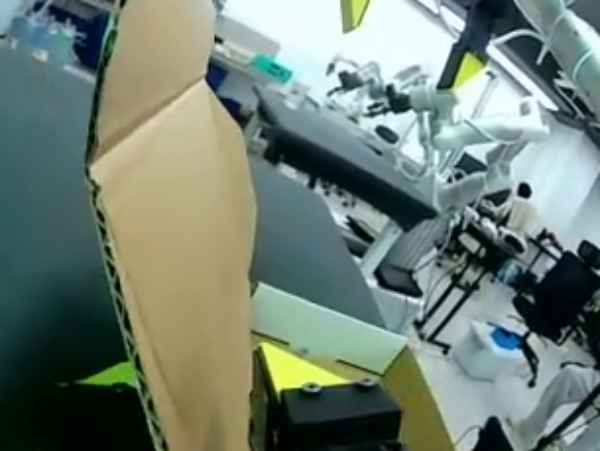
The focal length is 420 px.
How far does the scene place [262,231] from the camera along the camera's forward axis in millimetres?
460

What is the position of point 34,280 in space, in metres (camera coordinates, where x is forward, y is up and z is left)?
(0.208, -0.036, 0.154)

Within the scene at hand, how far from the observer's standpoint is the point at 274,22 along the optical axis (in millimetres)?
4389

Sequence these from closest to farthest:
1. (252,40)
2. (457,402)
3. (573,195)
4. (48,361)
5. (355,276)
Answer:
(48,361)
(355,276)
(457,402)
(252,40)
(573,195)

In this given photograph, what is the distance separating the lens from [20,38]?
2839mm

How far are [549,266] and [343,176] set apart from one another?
17.488 ft

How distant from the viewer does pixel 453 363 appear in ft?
7.743

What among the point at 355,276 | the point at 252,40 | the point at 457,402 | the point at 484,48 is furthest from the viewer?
the point at 252,40

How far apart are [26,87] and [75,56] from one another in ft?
13.806

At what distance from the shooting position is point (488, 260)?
7.578 feet

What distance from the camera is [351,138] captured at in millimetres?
2037

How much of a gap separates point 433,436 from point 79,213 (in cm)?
31.3

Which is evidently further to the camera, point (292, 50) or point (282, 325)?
point (292, 50)

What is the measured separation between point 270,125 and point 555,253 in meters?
5.706

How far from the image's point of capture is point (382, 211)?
149.2 cm

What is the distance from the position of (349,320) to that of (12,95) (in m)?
0.463

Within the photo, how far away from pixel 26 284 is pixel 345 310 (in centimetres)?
29.1

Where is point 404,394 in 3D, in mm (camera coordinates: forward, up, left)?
(299, -131, -85)

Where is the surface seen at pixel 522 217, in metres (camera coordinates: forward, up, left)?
(5.043, 0.049, -3.025)

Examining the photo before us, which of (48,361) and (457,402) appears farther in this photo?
(457,402)

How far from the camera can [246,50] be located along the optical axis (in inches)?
172.69

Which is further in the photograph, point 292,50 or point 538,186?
point 538,186

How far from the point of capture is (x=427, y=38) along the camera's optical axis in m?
4.713
